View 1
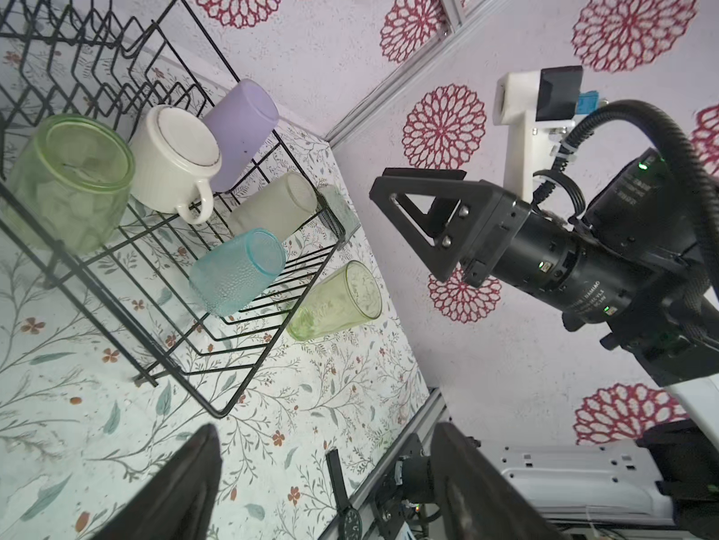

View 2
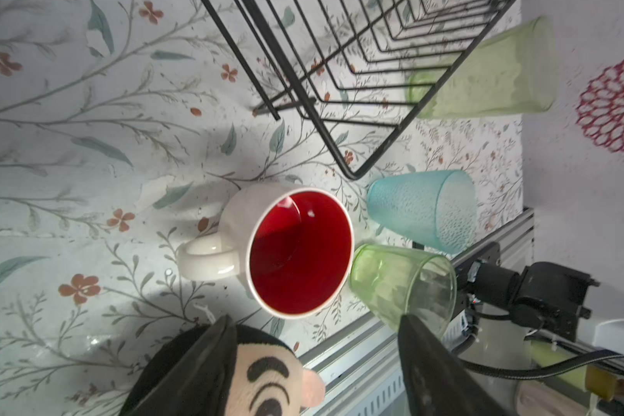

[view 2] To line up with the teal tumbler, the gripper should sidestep right.
